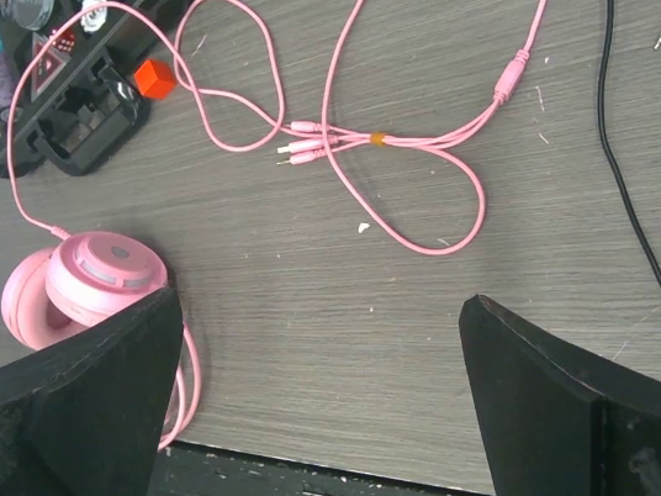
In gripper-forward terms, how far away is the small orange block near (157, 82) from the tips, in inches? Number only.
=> 13.7
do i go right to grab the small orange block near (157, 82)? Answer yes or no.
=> No.
